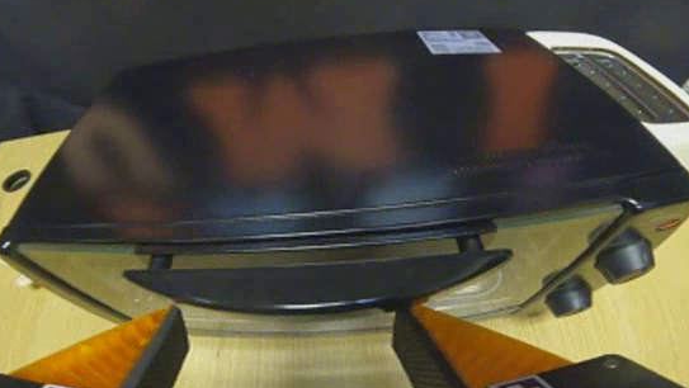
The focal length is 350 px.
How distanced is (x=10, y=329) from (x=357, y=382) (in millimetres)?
401

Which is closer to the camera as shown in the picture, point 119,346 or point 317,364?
point 119,346

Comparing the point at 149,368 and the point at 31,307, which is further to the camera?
the point at 31,307

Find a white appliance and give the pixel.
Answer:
(635, 89)

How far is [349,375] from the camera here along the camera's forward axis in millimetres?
280

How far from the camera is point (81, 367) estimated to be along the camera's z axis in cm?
7.5

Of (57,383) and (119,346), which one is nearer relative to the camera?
(57,383)

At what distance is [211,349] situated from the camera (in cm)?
28.0

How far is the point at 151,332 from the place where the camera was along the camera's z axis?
113mm

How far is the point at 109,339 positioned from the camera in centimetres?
9.9

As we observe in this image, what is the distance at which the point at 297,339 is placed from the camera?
30.1 cm

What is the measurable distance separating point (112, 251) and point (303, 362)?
0.706 feet

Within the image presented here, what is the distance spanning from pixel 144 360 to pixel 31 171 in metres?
0.531

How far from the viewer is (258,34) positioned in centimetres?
53.1

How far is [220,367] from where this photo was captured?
0.885 feet

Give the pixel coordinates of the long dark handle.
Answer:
(319, 280)

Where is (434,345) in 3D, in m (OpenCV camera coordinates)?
(0.040, 0.058, 0.118)

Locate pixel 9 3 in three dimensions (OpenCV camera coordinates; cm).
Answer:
(-58.4, -36.5, 29.7)
